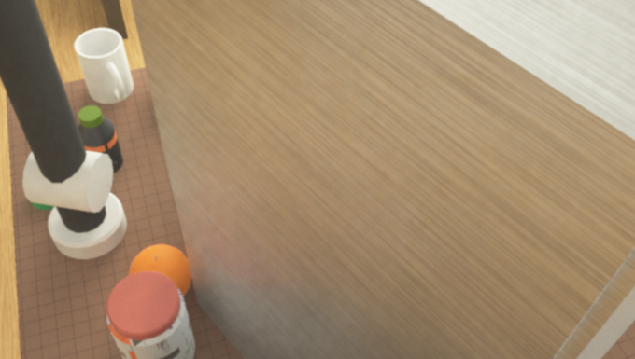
the spot at pixel [435, 43] or the bottle at [99, 135] in front:
the spot at pixel [435, 43]
the spot at pixel [452, 108] or the mug at [105, 68] in front:
the spot at pixel [452, 108]
the spot at pixel [239, 307] or the spot at pixel [185, 153] in front:
the spot at pixel [185, 153]
the spot at pixel [52, 220] or the jar at [150, 326] in front:
the jar at [150, 326]
estimated depth of the spot at pixel [575, 228]:
239 millimeters
distance from camera to the spot at pixel [512, 23]:
234 millimeters
